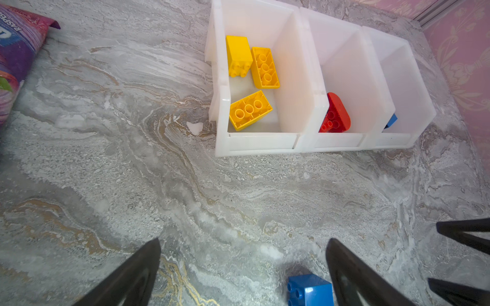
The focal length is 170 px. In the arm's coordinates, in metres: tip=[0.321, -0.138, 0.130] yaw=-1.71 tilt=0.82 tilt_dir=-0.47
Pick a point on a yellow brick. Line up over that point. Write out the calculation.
Yellow brick: pixel (239, 53)
Where the gripper would land: (208, 227)
Gap right in the image: about 0.027 m
Gap up in the image: about 0.212 m
Image right, in the arm's axes = (cos(yaw), sin(yaw)) = (cos(-1.71), sin(-1.71)) = (-0.139, -0.990)
Image up, in the arm's axes = (-sin(yaw), cos(yaw)) = (0.990, -0.139)
Move = gap right * image right + gap up * image up = 0.027 * (-0.139, -0.990) + 0.212 * (0.990, -0.139) = (0.206, -0.056) m
Target = tip + move = (0.321, -0.138) + (0.206, -0.056) = (0.527, -0.194) m
Length of the move = sqrt(0.206^2 + (-0.056)^2) = 0.213 m
Lined up before the move (within 0.02 m)? 0.213 >= 0.02, so no
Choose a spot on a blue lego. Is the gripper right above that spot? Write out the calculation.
Blue lego: pixel (310, 290)
Where the gripper would land: (208, 227)
Gap right in the image: about 0.112 m
Gap up in the image: about -0.062 m
Image right, in the arm's axes = (cos(yaw), sin(yaw)) = (cos(-1.71), sin(-1.71)) = (-0.139, -0.990)
Image up, in the arm's axes = (-sin(yaw), cos(yaw)) = (0.990, -0.139)
Move = gap right * image right + gap up * image up = 0.112 * (-0.139, -0.990) + (-0.062) * (0.990, -0.139) = (-0.077, -0.102) m
Target = tip + move = (0.321, -0.138) + (-0.077, -0.102) = (0.244, -0.240) m
Length of the move = sqrt((-0.077)^2 + (-0.102)^2) = 0.128 m
Lined up (within 0.02 m)? 0.128 >= 0.02, so no
